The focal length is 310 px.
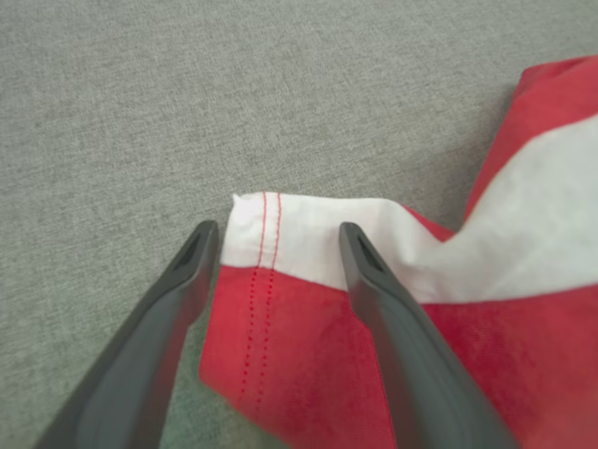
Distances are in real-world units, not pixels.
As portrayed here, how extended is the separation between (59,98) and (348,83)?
120 millimetres

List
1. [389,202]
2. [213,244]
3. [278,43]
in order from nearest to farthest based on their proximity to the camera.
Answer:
1. [213,244]
2. [389,202]
3. [278,43]

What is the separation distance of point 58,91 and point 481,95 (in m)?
0.186

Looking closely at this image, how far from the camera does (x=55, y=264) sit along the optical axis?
0.091 metres

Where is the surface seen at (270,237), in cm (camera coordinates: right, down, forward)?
(-1.0, 0.4, 10.1)

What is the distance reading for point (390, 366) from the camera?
6.9cm

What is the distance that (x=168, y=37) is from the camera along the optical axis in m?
0.128

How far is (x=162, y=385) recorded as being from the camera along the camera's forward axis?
6.2cm

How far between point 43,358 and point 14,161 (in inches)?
2.77

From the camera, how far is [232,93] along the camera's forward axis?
123 millimetres

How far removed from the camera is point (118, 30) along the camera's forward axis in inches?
4.92

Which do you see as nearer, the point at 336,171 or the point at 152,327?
the point at 152,327

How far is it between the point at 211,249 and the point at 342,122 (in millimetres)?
77

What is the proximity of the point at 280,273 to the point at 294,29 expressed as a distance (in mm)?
116

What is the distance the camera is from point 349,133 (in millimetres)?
127

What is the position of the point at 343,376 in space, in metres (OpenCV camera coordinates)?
(0.014, 0.047, 0.097)

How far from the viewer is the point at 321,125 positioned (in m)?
0.126

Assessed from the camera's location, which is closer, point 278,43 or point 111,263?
point 111,263

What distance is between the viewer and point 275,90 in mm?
127

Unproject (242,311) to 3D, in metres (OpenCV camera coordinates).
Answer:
(-0.018, 0.027, 0.095)

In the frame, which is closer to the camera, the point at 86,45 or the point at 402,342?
the point at 402,342

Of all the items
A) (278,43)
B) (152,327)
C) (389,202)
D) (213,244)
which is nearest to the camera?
(152,327)

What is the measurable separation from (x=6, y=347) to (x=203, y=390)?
0.061m
